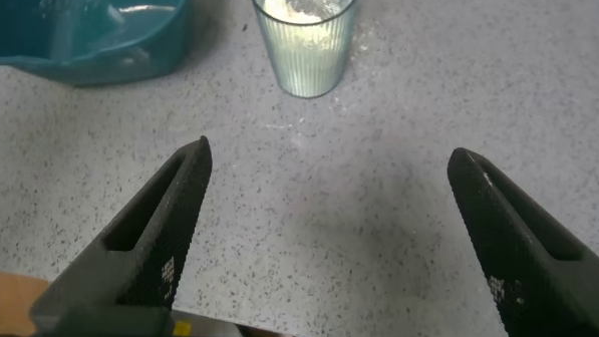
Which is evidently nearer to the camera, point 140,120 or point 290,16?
point 290,16

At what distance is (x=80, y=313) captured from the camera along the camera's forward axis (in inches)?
2.39

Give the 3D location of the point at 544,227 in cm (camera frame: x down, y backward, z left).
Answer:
(1.5, -8.2, -6.3)

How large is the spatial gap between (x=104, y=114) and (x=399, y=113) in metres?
0.305

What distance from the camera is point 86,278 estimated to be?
68 mm

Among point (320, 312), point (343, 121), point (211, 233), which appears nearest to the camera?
point (320, 312)

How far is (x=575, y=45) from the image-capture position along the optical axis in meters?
0.344

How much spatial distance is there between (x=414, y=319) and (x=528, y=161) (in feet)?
0.594

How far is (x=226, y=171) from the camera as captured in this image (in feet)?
1.024

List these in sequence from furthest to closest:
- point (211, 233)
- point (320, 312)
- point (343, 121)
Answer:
point (343, 121), point (211, 233), point (320, 312)

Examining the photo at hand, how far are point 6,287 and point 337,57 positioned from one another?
0.353 meters

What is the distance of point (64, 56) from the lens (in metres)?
0.365

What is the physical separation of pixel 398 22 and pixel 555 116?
0.614 ft

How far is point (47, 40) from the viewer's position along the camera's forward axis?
35.9cm

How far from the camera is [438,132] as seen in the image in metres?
0.315

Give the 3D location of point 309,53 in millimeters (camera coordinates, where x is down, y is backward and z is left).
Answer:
(-92, -262, -8)

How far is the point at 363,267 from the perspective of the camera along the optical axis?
275 mm

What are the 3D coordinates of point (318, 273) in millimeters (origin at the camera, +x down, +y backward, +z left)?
(89, -275, -16)

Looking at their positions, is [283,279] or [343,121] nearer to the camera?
[283,279]

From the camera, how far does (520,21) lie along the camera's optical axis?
1.175ft

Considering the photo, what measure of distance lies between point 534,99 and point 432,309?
0.761 feet

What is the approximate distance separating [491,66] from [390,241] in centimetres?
21.8

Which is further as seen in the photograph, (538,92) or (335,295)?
(538,92)
